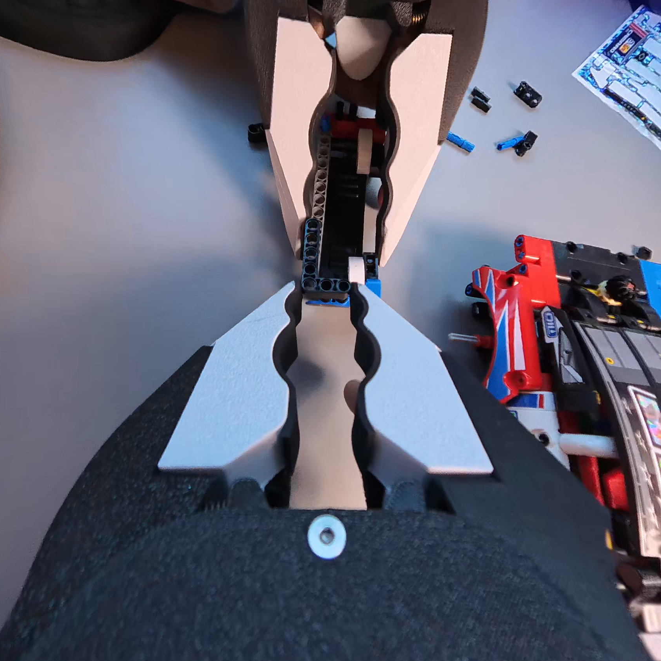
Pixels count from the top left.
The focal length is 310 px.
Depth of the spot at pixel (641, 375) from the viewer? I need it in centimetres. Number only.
12.8
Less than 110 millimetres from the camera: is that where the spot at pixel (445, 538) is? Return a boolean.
True
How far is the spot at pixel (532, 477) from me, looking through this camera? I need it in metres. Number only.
0.064
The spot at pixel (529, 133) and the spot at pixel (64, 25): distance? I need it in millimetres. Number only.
319
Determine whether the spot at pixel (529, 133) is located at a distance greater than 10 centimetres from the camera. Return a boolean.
True
